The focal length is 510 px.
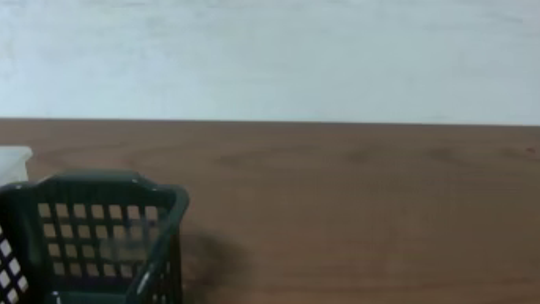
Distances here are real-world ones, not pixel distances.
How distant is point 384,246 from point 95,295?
216mm

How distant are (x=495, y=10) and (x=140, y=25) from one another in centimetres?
39.1

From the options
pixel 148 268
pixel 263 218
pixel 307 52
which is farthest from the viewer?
pixel 307 52

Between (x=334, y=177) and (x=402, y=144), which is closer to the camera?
(x=334, y=177)

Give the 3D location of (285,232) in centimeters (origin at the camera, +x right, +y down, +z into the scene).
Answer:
(1.4, 6.7, 42.2)

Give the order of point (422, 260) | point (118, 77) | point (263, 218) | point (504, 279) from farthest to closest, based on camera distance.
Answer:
1. point (118, 77)
2. point (263, 218)
3. point (422, 260)
4. point (504, 279)

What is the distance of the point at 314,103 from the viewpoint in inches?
24.16

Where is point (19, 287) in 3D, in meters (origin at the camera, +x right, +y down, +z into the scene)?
(-0.161, 0.088, 0.341)

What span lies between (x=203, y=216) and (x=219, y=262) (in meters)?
0.067

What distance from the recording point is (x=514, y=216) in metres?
0.420

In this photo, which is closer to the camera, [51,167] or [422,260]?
[422,260]

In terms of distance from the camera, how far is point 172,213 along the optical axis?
0.989 ft

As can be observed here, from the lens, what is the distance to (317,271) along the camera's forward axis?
37.3cm

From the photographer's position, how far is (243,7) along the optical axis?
1.891 feet

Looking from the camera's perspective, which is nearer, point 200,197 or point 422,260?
point 422,260

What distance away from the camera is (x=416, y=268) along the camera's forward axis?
0.369 meters

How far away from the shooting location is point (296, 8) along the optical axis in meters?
0.568

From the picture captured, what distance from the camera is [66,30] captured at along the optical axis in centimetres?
62.0

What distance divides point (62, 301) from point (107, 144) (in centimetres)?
26.6

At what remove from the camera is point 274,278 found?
1.217 ft

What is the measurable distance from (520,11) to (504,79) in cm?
7.5

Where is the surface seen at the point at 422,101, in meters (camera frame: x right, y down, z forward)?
(0.181, -0.059, 0.592)

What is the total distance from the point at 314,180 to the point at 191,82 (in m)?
0.217
